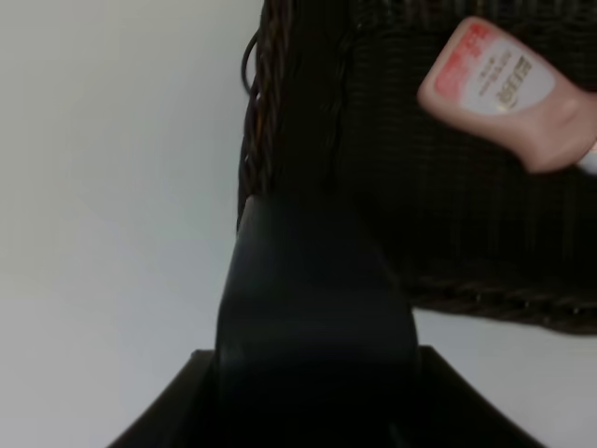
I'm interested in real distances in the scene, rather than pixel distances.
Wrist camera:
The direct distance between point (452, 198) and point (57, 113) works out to 25.7 centimeters.
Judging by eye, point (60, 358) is 35.8 centimeters from the camera.
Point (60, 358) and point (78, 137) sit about 14.1 centimeters from each other.
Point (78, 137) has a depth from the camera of 36.8 centimeters.
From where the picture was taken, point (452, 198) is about 33.5 centimeters away.
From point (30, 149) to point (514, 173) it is 30.4 centimeters.
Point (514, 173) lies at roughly 33.5 centimeters from the camera.
